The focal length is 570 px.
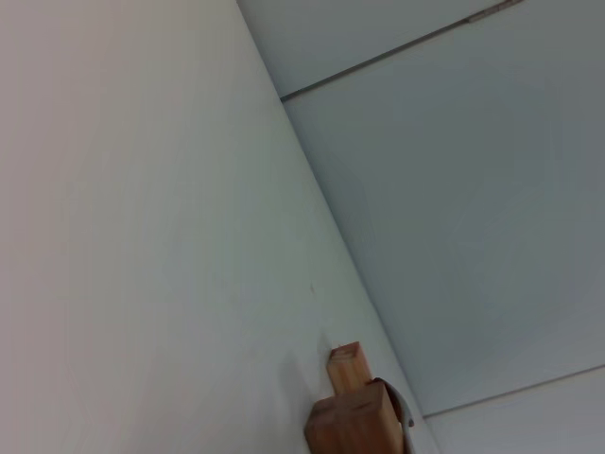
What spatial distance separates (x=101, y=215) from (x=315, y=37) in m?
0.357

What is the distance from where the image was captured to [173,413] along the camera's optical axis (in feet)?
0.392

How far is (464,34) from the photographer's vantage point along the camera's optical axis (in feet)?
1.445

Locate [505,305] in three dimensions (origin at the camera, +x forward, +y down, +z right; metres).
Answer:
(0.560, 0.073, 0.202)

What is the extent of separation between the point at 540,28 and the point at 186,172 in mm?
362

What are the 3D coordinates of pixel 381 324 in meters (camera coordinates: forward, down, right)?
(0.579, 0.096, 0.086)

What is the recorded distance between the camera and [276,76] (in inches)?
18.00

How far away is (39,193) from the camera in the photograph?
4.07 inches

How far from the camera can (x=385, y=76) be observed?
0.457 m

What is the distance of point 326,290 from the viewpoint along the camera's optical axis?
0.343 m

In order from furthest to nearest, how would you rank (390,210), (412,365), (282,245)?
(412,365)
(390,210)
(282,245)

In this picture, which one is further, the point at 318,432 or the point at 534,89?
the point at 534,89

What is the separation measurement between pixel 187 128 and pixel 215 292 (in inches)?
2.52

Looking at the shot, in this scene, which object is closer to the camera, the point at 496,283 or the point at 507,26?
the point at 507,26

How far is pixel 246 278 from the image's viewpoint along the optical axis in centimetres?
19.9

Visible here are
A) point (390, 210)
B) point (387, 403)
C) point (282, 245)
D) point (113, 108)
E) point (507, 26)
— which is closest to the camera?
point (113, 108)

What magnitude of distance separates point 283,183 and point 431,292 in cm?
27.6

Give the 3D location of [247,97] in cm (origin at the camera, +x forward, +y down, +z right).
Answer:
(32.8, -7.5, -2.8)

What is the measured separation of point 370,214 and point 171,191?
370mm

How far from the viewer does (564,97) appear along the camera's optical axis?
462mm

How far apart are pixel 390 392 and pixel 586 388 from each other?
0.465 m

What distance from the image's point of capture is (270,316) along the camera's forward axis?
0.692 ft

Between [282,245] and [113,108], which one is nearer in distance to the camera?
[113,108]
